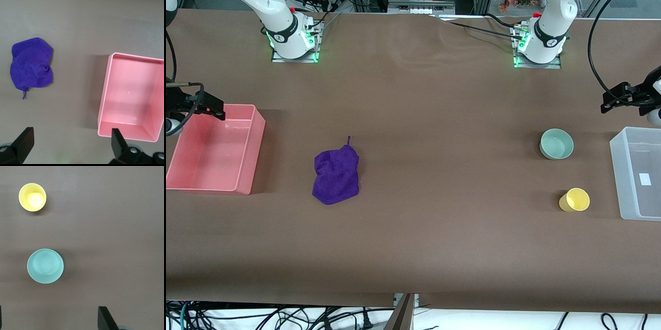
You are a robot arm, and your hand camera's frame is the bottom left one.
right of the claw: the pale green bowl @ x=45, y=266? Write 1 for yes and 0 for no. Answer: 0
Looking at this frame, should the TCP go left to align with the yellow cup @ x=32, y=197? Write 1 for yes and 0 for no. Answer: 1
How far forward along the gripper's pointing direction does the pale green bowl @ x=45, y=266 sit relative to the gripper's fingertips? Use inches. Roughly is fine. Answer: 16
